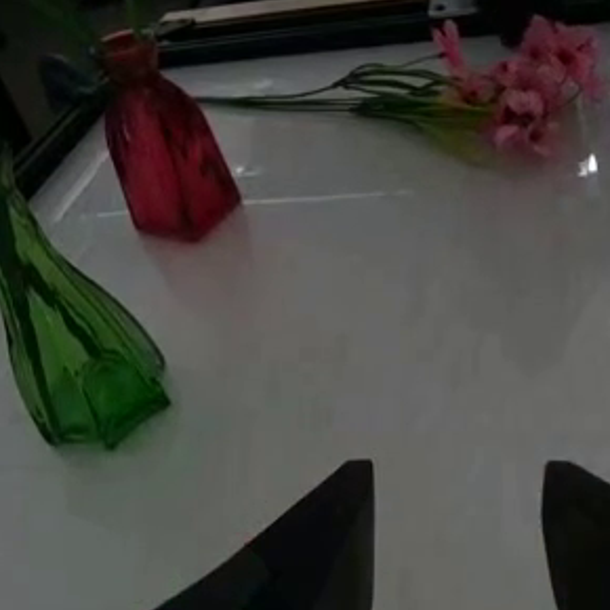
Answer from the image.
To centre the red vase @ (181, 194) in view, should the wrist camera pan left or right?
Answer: Left.
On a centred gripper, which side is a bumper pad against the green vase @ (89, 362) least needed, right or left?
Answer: Right.
